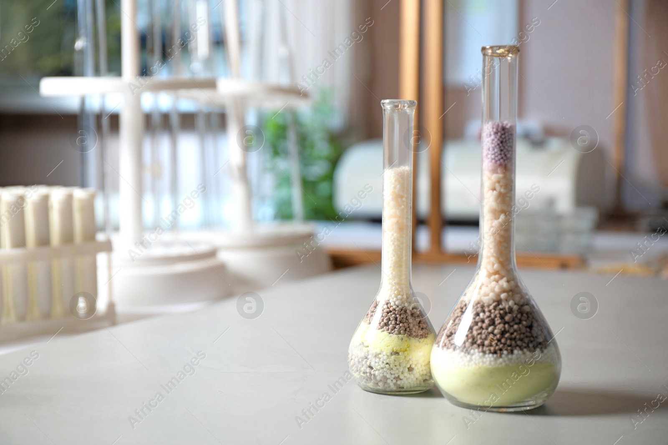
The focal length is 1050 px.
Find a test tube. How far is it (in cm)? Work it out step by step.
Position in the image: (34, 241)
Edge pixels: (36, 185), (39, 318)
Apparent size = sqrt((39 - 36)**2 + (318 - 185)**2) = 133 px
True size ~ 12.6 cm
Depth = focal length * true size / apparent size = 1050 * 12.6 / 133 = 99.5 cm
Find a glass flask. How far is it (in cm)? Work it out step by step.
Position in the image: (497, 297)
Edge pixels: (495, 409), (500, 46)
Apparent size = sqrt((500 - 495)**2 + (409 - 46)**2) = 363 px
True size ~ 22.7 cm
Depth = focal length * true size / apparent size = 1050 * 22.7 / 363 = 65.7 cm
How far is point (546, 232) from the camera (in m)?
1.51
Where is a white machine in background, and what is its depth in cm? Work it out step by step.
Position in the image: (464, 178)
Edge pixels: (334, 180), (604, 176)
Apparent size = sqrt((604 - 334)**2 + (180 - 176)**2) = 270 px
True size ~ 41.9 cm
Depth = focal length * true size / apparent size = 1050 * 41.9 / 270 = 162.9 cm
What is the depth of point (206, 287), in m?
1.21
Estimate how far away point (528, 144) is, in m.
1.61
